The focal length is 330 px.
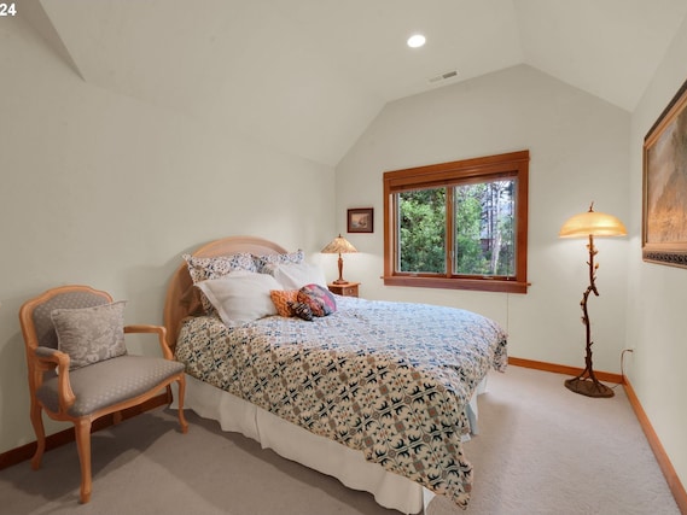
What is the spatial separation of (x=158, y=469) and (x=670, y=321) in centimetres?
299

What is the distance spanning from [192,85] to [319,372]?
251 cm

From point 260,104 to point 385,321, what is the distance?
241cm

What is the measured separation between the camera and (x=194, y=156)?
301cm

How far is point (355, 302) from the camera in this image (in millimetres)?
3161

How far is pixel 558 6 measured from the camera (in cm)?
214

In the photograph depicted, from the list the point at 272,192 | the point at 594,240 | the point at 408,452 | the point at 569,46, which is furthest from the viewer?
the point at 272,192

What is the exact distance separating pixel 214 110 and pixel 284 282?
170cm

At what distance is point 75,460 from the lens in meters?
2.03

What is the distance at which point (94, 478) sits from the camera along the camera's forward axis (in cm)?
185

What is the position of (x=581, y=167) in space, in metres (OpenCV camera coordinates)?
(2.22, -0.85, 3.07)

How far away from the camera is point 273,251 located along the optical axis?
144 inches

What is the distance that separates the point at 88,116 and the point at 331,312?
224 centimetres

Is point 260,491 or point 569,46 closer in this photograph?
point 260,491

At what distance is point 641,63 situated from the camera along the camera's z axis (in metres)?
2.13

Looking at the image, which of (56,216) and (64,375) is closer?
(64,375)

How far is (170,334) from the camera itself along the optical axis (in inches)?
107

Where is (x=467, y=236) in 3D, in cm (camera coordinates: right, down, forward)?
(144, -24, 382)

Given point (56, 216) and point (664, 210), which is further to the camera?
point (56, 216)

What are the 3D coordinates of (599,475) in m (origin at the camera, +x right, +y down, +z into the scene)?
(1.41, 1.20, 1.80)

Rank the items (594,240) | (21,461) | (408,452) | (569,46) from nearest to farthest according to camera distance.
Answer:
(408,452) → (21,461) → (569,46) → (594,240)

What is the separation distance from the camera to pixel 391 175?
13.8ft

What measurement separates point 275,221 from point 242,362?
2.04m
